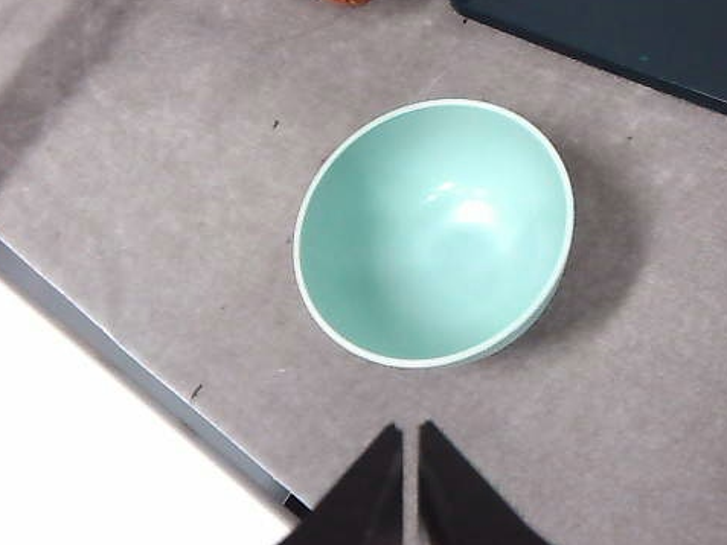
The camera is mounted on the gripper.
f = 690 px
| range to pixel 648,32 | 33 centimetres |
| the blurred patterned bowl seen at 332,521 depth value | can't see any blurred patterned bowl |
